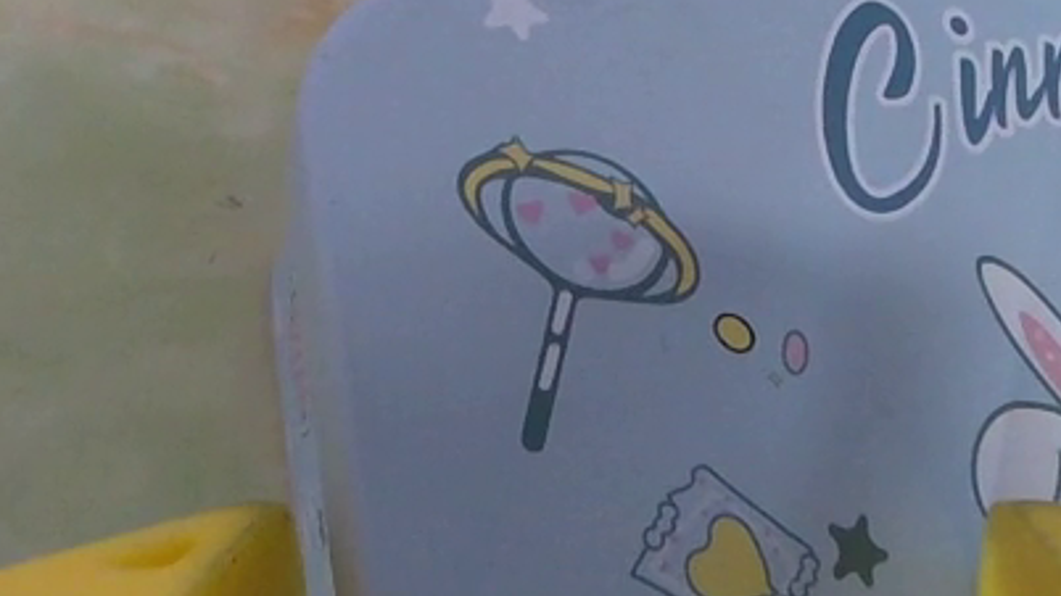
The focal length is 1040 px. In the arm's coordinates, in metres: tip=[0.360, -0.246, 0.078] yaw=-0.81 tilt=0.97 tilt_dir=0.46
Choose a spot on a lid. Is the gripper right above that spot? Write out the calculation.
Lid: pixel (888, 410)
Going straight down, the gripper lands at: (634, 492)
Error right in the picture: about 0.022 m
Error up in the picture: about 0.008 m
Picture right, in the arm's axes = (cos(yaw), sin(yaw)) = (cos(-0.81), sin(-0.81)) = (0.689, -0.724)
Picture up, in the arm's axes = (-sin(yaw), cos(yaw)) = (0.724, 0.689)
Move = error right * picture right + error up * picture up = 0.022 * (0.689, -0.724) + 0.008 * (0.724, 0.689) = (0.021, -0.010) m
New position = tip + move = (0.360, -0.246) + (0.021, -0.010) = (0.381, -0.256) m
Distance to move = sqrt(0.021^2 + (-0.010)^2) = 0.023 m
Lined up (within 0.02 m)? 0.023 >= 0.02, so no
